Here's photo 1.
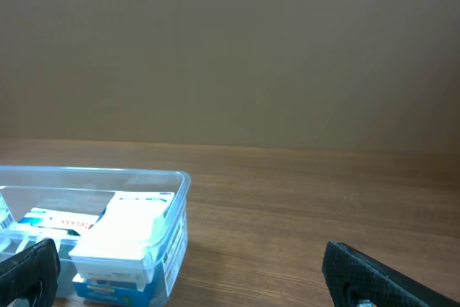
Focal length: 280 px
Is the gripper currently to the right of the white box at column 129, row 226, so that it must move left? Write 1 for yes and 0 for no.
1
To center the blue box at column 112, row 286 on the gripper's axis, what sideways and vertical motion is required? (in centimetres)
8.2 centimetres left; 15.3 centimetres down.
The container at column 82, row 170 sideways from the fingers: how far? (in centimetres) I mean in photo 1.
16.2 centimetres left.
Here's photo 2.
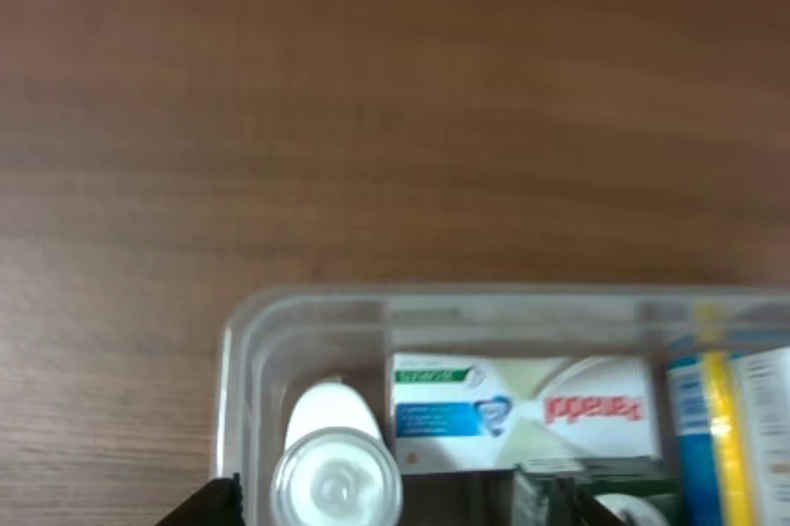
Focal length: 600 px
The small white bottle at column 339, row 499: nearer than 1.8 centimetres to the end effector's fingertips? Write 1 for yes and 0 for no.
0
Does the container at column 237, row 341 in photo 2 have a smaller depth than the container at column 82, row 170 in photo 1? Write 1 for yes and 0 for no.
1
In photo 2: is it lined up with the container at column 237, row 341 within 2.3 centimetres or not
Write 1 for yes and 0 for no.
0
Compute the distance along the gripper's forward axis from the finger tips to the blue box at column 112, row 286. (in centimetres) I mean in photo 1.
Around 11.3 centimetres.
